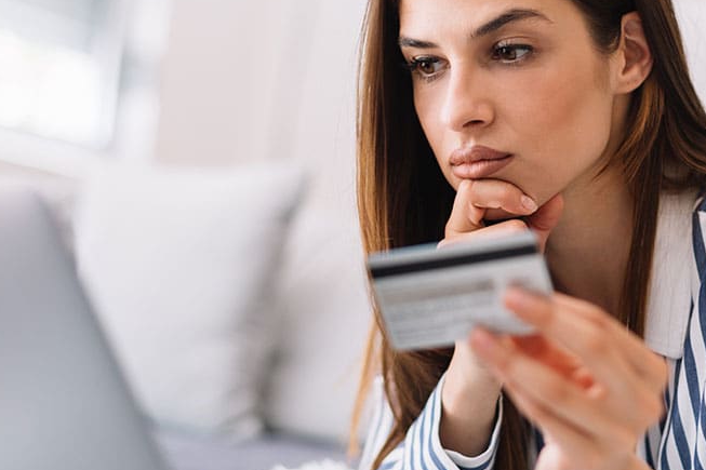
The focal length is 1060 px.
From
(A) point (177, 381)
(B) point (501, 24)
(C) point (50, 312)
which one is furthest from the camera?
(A) point (177, 381)

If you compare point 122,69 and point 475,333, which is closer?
point 475,333

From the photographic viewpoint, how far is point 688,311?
968 millimetres

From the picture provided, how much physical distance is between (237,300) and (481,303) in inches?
54.2

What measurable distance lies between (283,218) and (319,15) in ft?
3.71

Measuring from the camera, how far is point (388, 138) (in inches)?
45.8

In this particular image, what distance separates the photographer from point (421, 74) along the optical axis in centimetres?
107

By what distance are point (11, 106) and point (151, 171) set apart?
105cm

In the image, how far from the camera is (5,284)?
0.52m

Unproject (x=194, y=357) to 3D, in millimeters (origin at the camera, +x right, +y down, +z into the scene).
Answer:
(-273, 210, 1821)

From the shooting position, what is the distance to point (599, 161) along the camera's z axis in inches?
41.1

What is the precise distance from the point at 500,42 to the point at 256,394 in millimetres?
1056

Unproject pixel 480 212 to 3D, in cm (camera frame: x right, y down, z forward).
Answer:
(12, -2, 96)

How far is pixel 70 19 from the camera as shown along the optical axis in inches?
122

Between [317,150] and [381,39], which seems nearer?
[381,39]

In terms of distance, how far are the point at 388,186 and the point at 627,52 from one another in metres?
0.29

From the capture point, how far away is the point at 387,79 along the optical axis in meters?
1.14

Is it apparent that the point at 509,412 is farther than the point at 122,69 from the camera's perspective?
No

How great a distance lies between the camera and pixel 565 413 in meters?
0.55

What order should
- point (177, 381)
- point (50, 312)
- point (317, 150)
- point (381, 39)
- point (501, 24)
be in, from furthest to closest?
1. point (317, 150)
2. point (177, 381)
3. point (381, 39)
4. point (501, 24)
5. point (50, 312)

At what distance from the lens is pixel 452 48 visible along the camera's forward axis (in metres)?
0.96

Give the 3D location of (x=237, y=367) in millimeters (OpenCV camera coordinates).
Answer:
(-198, 228, 1818)

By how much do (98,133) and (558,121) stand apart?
7.80 ft
